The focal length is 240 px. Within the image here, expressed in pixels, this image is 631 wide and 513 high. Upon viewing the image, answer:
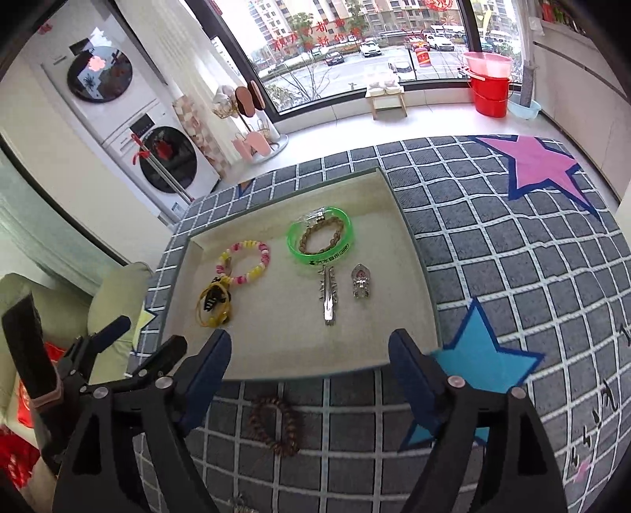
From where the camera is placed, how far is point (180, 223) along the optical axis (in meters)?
0.44

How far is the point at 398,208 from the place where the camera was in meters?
0.22

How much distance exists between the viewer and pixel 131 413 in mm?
54

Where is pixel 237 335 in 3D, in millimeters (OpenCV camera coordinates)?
(-76, 70, 243)

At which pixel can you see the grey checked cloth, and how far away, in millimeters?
(492, 244), 188 millimeters

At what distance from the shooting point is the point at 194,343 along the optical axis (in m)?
0.26

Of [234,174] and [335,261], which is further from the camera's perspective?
[234,174]

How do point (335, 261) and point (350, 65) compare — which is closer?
point (335, 261)

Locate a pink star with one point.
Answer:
(540, 166)

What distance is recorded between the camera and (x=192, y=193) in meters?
1.50

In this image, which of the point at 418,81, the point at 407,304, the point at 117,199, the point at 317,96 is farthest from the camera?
the point at 317,96

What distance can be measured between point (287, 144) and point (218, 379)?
1884mm

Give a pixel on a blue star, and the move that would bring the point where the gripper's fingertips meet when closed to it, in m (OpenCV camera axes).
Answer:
(476, 363), offset (0.130, 0.037, 0.016)

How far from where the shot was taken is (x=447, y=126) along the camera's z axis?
1.16 m

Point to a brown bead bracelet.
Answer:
[292,433]

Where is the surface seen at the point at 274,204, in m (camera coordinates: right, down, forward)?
(-0.044, -0.082, 0.297)

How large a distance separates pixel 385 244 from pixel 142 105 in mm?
1729

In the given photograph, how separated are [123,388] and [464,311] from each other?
26.3cm

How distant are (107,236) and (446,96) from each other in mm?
2237

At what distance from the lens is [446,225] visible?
22.1cm

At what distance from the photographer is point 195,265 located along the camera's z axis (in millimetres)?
336
